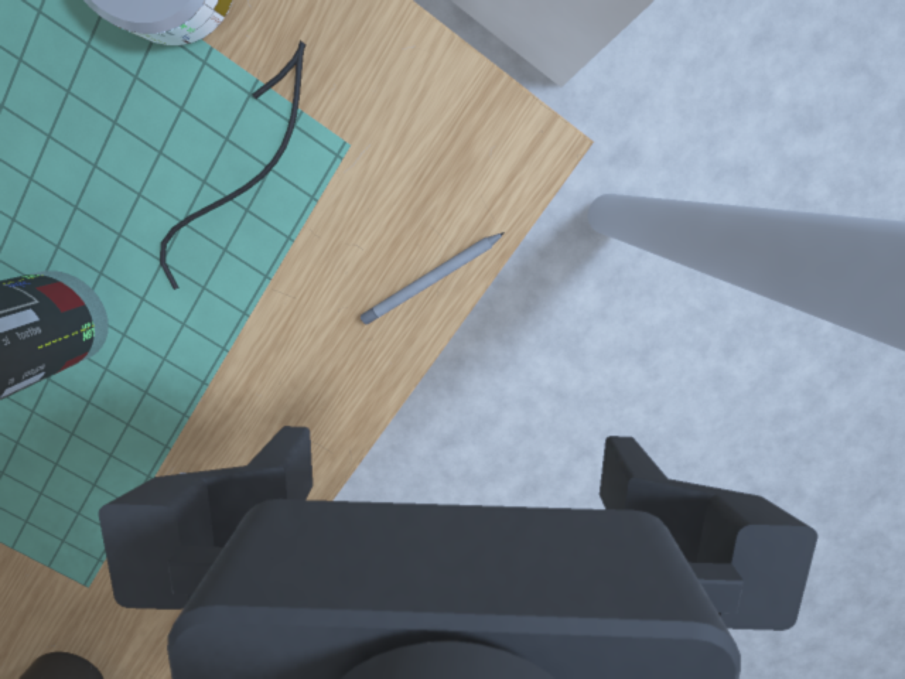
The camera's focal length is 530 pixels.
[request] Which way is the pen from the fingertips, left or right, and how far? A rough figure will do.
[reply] 0.02 m left or so.
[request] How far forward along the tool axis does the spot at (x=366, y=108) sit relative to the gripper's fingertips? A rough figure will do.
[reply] The spot at (x=366, y=108) is 0.21 m ahead.
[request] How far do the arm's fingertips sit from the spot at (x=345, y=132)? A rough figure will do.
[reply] Close to 0.25 m.
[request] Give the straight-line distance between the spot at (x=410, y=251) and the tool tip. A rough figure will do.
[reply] 0.22 m from the fingertips.
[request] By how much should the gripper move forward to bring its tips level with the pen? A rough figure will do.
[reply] Approximately 0.20 m.
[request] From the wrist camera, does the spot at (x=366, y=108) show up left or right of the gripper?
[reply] Left for the spot at (x=366, y=108).
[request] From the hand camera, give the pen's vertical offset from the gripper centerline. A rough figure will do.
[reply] Go 0.02 m up.
